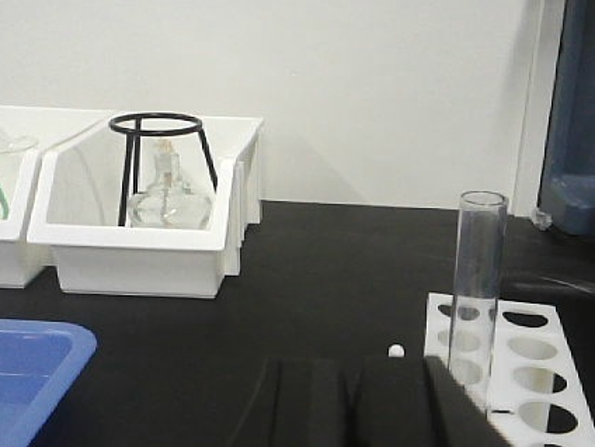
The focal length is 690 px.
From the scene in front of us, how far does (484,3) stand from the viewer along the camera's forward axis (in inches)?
28.83

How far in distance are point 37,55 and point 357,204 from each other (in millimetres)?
396

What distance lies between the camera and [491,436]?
0.089m

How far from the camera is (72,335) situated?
1.522 ft

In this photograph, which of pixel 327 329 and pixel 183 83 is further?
pixel 183 83

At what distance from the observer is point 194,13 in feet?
2.535

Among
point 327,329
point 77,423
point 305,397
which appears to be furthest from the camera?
point 327,329

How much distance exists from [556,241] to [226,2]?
1.422 ft

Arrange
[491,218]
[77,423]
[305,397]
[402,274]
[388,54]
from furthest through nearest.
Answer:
[388,54]
[402,274]
[77,423]
[491,218]
[305,397]

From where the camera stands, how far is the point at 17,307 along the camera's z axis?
0.571 m

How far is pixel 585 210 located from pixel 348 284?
0.257m

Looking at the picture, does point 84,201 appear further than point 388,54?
No

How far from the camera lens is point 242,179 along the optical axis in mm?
610

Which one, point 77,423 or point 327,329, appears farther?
point 327,329

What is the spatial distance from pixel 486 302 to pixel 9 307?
40.3 centimetres

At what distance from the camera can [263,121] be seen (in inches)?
28.89

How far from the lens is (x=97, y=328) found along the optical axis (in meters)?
0.539

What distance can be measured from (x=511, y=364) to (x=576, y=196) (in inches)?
17.28

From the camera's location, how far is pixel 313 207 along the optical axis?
810 mm

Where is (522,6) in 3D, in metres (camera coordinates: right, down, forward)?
(0.239, -0.230, 0.728)

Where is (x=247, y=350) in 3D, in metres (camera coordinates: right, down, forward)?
(-0.035, 0.092, 0.508)

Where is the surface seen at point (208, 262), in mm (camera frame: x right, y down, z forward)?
(-70, 32, 564)
